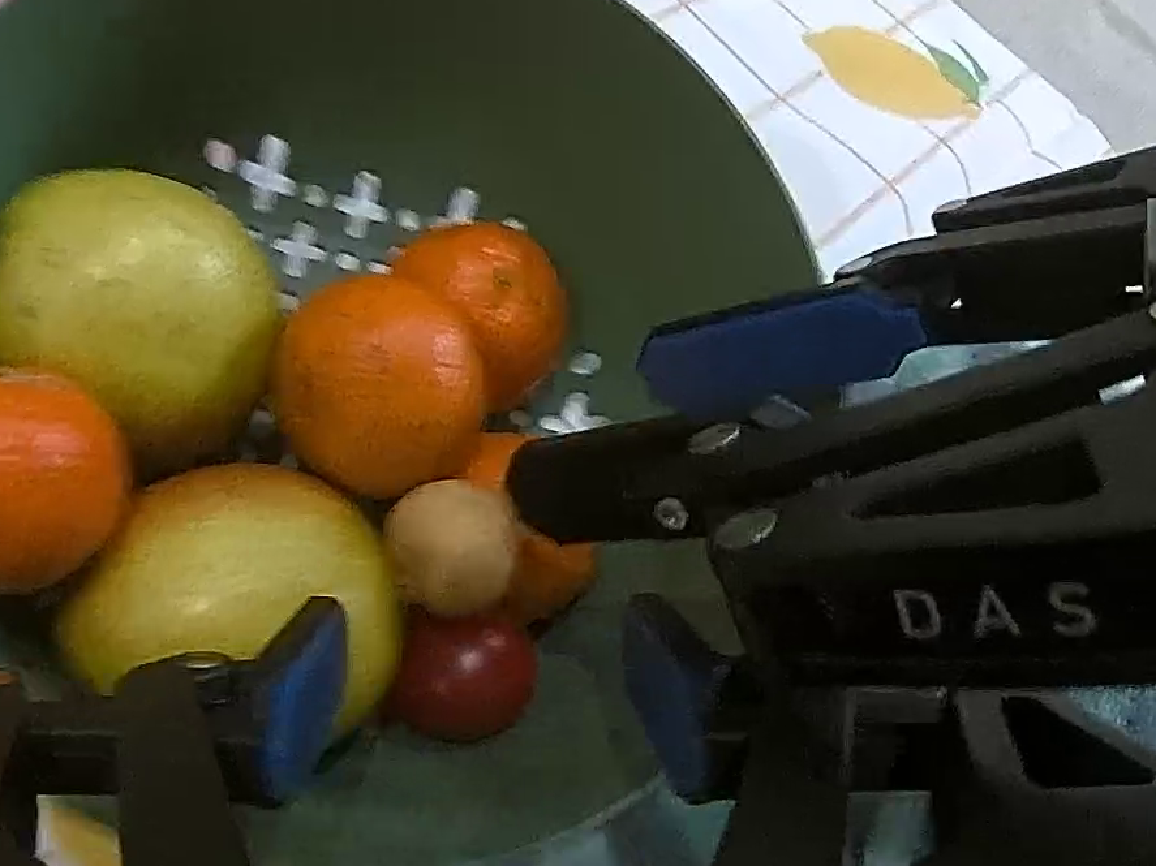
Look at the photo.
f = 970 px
Horizontal move in the image needed to bring the green colander bowl near (688, 91) to the small tan fruit near (454, 547): left.
Since the green colander bowl near (688, 91) won't move, the small red fruit near (460, 677) must go to the right in the image to meet it.
the on-screen vertical direction for getting the small tan fruit near (454, 547) to the green colander bowl near (688, 91) is up
In this shot, the vertical image direction of the small tan fruit near (454, 547) with respect to the small red fruit near (460, 677) is up.
